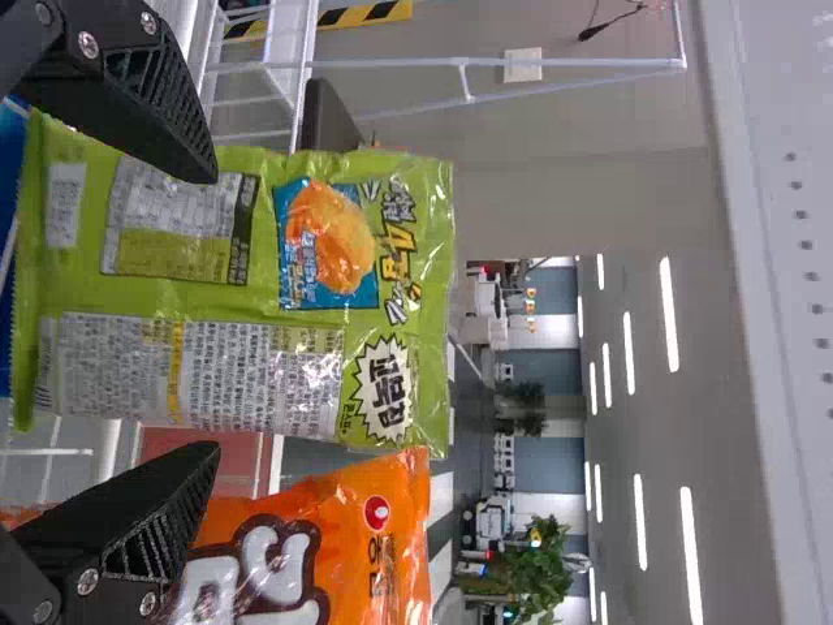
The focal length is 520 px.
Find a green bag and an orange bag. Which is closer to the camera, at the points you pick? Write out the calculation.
Green bag: at (273, 298), depth: about 23.8 cm
Orange bag: at (331, 550), depth: about 20.9 cm
Depths: 20.9 < 23.8
Answer: orange bag
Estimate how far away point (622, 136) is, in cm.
146.5
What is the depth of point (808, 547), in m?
0.214
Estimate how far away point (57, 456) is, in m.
0.270
